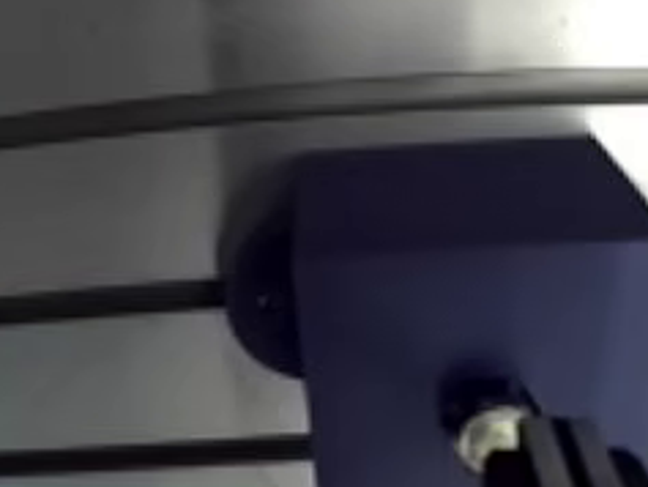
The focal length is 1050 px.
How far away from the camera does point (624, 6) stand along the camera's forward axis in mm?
247

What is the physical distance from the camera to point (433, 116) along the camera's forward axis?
10.21 inches

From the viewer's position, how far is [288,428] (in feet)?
0.96

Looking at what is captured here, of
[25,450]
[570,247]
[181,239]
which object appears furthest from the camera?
[25,450]

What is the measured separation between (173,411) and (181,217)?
5.8 cm

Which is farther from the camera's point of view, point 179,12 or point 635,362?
point 179,12

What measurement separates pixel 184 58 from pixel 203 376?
8.9 centimetres

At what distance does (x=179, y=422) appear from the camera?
292 mm

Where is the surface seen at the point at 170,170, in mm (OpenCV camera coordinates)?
(-39, -19, 265)

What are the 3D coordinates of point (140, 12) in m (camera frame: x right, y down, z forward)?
(-0.044, -0.057, 0.249)

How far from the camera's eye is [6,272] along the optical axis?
0.900 ft

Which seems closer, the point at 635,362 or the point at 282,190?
the point at 635,362

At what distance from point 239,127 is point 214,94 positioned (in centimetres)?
1.2

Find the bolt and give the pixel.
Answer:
(482,419)

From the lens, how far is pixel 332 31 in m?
0.25

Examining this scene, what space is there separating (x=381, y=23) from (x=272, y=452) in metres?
0.13

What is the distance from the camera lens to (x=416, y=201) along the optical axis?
0.22 meters

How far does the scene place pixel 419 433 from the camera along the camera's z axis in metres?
0.21
